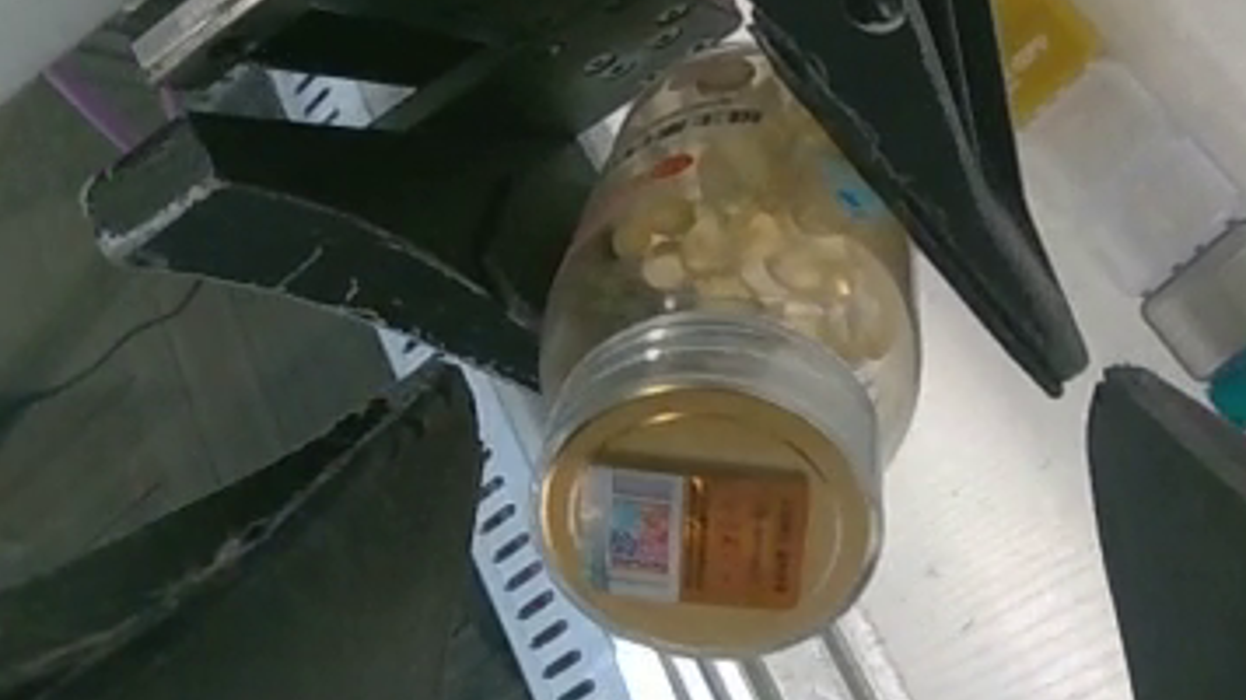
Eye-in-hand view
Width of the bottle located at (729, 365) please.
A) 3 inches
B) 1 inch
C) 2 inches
C)
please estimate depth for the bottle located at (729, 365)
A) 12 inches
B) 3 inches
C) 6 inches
C)
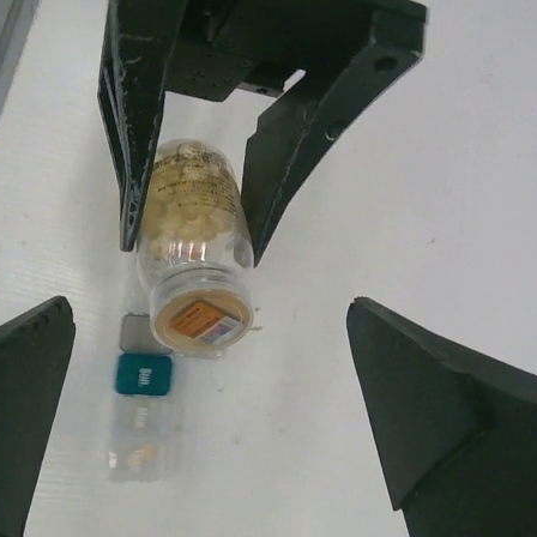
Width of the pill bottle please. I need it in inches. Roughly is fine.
2 inches
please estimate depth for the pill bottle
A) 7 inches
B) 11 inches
A)
